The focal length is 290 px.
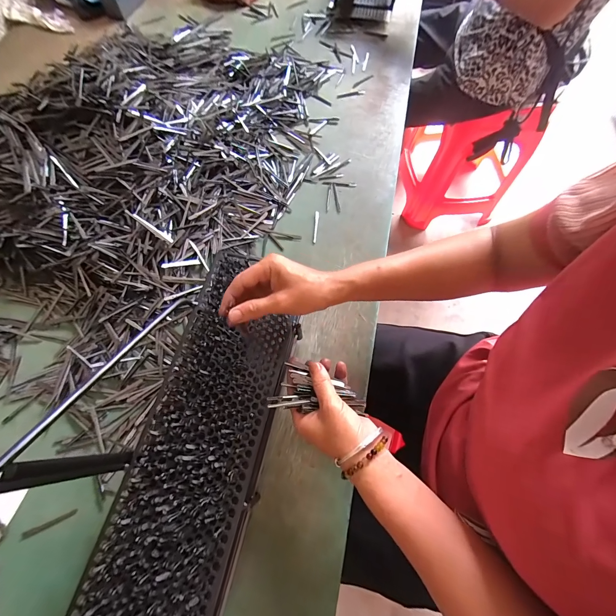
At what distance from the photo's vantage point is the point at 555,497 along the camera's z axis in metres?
0.202

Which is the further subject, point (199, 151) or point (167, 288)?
point (199, 151)

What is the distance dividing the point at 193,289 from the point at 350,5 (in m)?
0.888

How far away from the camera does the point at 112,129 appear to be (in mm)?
510

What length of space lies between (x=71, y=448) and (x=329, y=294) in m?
0.420

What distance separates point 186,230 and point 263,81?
1.513 feet

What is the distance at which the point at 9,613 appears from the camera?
1.130ft

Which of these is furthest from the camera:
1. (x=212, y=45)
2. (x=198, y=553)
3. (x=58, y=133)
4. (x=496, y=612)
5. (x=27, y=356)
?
(x=212, y=45)

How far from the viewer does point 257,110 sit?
2.133ft

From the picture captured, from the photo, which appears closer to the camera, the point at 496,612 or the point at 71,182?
the point at 496,612

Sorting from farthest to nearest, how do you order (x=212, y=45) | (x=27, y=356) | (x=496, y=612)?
1. (x=212, y=45)
2. (x=27, y=356)
3. (x=496, y=612)

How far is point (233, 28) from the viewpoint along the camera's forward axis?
2.641ft

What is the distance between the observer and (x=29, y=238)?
1.536 ft

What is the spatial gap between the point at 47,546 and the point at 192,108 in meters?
0.759

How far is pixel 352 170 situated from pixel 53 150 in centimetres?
53.5

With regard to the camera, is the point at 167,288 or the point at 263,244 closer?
the point at 167,288

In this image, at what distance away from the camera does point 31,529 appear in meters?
0.373

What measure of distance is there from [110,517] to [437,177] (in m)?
1.284

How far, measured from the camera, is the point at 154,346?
454 millimetres

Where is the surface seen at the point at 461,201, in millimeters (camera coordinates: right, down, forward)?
(605, -420, 1154)

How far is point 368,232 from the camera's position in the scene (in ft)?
1.777

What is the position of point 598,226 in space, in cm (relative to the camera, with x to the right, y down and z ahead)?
(23.3, -6.5, 23.4)

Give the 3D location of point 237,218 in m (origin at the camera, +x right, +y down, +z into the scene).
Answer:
(-0.130, -0.166, 0.538)
